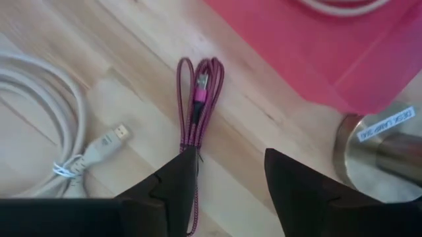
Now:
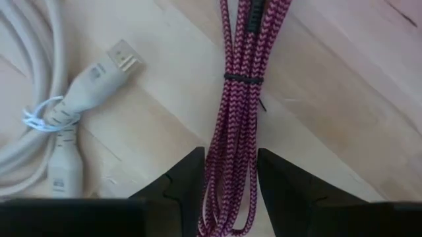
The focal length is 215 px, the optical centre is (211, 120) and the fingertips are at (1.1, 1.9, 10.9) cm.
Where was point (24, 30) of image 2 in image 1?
[60, 113]
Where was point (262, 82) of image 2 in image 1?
[200, 147]
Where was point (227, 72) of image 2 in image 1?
[181, 143]
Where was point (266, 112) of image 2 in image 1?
[203, 162]
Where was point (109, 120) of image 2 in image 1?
[108, 169]
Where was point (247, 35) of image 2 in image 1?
[192, 124]
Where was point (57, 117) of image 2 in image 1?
[77, 168]
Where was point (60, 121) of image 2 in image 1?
[79, 170]
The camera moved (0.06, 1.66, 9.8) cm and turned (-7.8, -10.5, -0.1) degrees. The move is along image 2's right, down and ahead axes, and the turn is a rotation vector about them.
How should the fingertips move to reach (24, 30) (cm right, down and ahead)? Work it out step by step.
In image 1: (60, 113)
Lens distortion: small
With the camera's turn undone = (60, 113) rotated by (7.8, 10.5, 0.1) degrees = (111, 85)
Parallax in x = 111 - 24 = 87 px
Pixels from centre = 111 - 211 = -100 px
Depth = (focal length × move right - pixels from centre × move ahead) / parallax = (215 × 0.06 - (-100) × 9.8) / 87 = (12.9 - (-980)) / 87 = 992.9 / 87 = 11.4 cm
Right of the camera ≈ -10.1 cm
Down from the camera ≈ -4.8 cm
From the fingertips = (right, down, depth) - fingertips = (-10.1, -4.8, 11.4) - (1.1, 1.9, 10.9) = (-11.2, -6.7, 0.5) cm
Would closing now pinch that exact spot? no
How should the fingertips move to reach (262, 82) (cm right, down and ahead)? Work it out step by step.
In image 1: (200, 147)
Lens distortion: small
With the camera's turn undone = (200, 147) rotated by (7.8, 10.5, 0.1) degrees = (240, 118)
Parallax in y = 118 - 82 = 36 px
Pixels from centre = 118 - 120 = -2 px
Depth = (focal length × move down - pixels from centre × move ahead) / parallax = (215 × 1.66 - (-2) × 9.8) / 36 = (356.9 - (-19.6)) / 36 = 376.5 / 36 = 10.5 cm
Right of the camera = (x - centre x) × depth / focal length = (262 - 211) × 10.5 / 215 = 2.5 cm
Down from the camera = (y - centre y) × depth / focal length = (82 - 120) × 10.5 / 215 = -1.9 cm
From the fingertips = (right, down, depth) - fingertips = (2.5, -1.9, 10.5) - (1.1, 1.9, 10.9) = (1.4, -3.8, -0.4) cm
Would closing now pinch that exact spot? no
